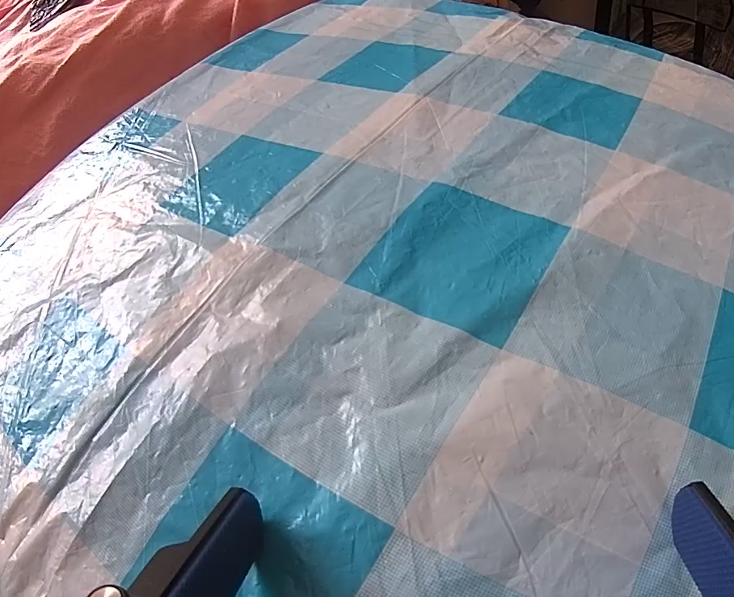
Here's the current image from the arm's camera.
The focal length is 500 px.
Input: Which is nearer to us in this shot, the surface at <238, 435> or the surface at <105, 184>? Answer in a sentence.
Output: It looks like the surface at <238, 435> is nearer.
Input: Find the depth of the surface at <327, 399>. No need to be exact. Tell me briefly.
Output: Close to 131 millimeters.
Input: Could you tell me how far apart the surface at <327, 399> and the surface at <452, 162> really are? No need to be exact. Answer in a sentence.
Output: I'd say 108 millimeters.
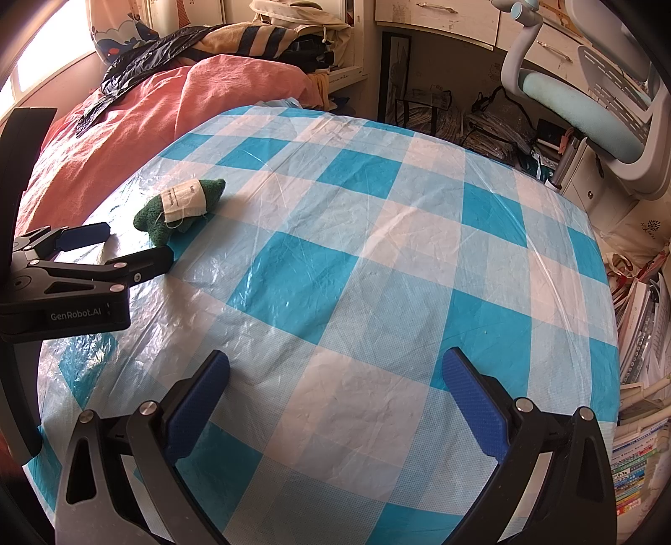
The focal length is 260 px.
Input: Which is nearer to us in this shot, the surface at <334, 445> or the surface at <521, 164>? Answer in a sentence.
Output: It looks like the surface at <334, 445> is nearer.
Input: Find the depth of the surface at <507, 367>. No need to be exact. Tell me briefly.
Output: Close to 104 millimeters.
Input: Could you tell me how far apart the surface at <521, 164> and the surface at <262, 71> really are? No need to be exact. Answer in a sentence.
Output: I'd say 1163 millimeters.
